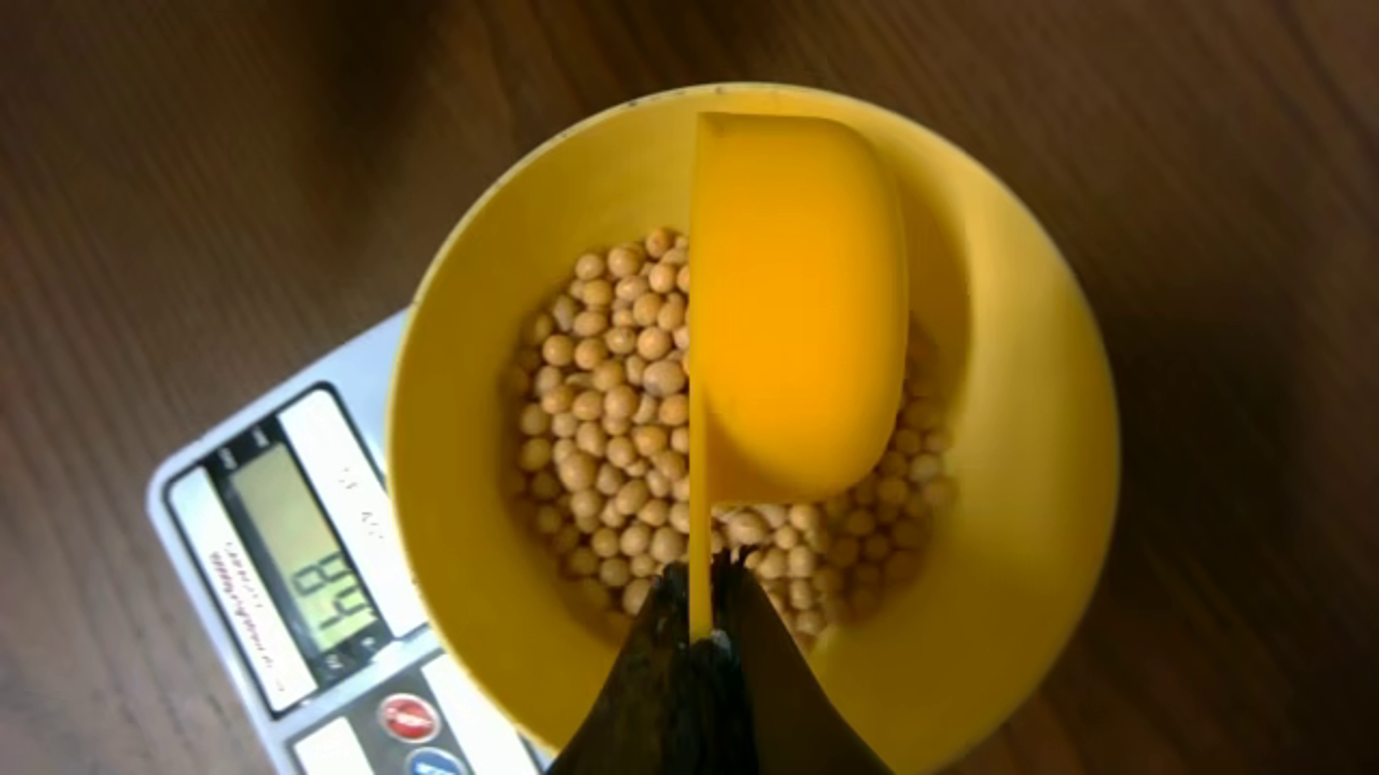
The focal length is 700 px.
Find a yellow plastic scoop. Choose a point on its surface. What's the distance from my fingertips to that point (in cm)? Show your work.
Where the fingertips would meet: pixel (681, 640), depth ≈ 9.5 cm
Yellow plastic scoop: pixel (802, 289), depth ≈ 9.1 cm
Forward = object depth − fingertip depth = 9.1 − 9.5 = -0.4 cm
Right of the fingertips ≈ 1.6 cm
Down from the fingertips ≈ -4.7 cm
Total distance = √(forward² + right² + down²) = √((-0.4)² + 1.6² + (-4.7)²) = 5.0 cm
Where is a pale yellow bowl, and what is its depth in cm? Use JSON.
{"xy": [931, 670], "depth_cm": 12.0}
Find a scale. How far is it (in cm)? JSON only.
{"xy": [270, 506], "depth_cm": 17.4}
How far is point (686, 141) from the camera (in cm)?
12.2
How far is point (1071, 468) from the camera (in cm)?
11.5
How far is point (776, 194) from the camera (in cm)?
9.5
